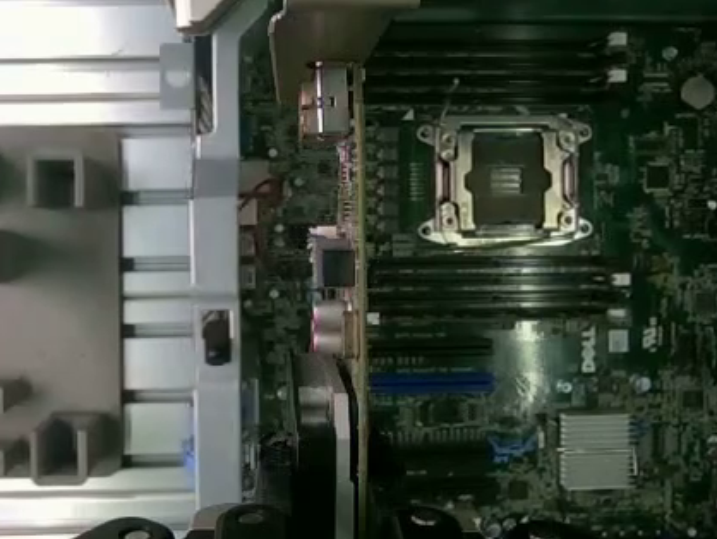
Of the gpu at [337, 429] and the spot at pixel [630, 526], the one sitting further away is the spot at pixel [630, 526].
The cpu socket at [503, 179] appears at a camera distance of 15.8 in.
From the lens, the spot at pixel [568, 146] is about 15.9 in away.
